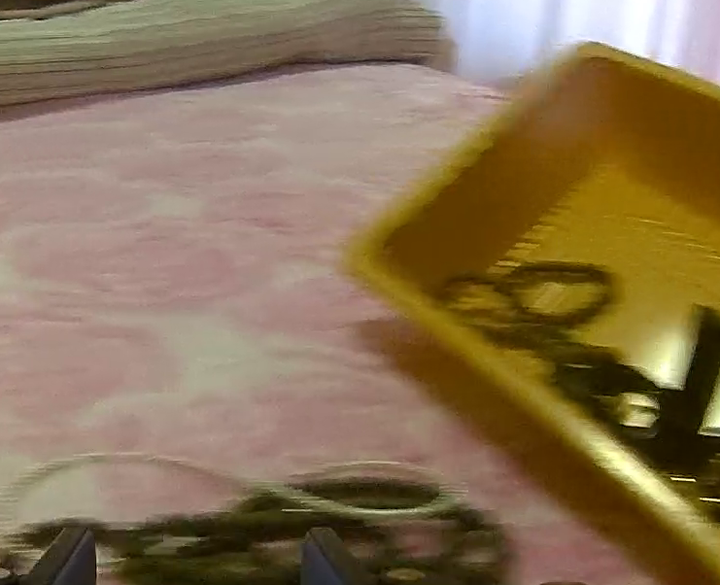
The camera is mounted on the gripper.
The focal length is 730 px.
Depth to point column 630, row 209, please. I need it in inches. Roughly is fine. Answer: Around 16 inches
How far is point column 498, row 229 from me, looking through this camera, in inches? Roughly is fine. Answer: Around 16 inches
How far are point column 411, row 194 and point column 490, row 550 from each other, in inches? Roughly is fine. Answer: Around 8 inches
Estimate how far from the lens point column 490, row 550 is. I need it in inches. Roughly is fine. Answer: Around 9 inches
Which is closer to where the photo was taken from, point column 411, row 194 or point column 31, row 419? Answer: Point column 31, row 419
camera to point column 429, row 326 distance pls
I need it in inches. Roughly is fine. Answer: Around 12 inches
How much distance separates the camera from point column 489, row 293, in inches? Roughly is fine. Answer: Around 15 inches
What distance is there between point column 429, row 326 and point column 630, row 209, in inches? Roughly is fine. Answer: Around 7 inches
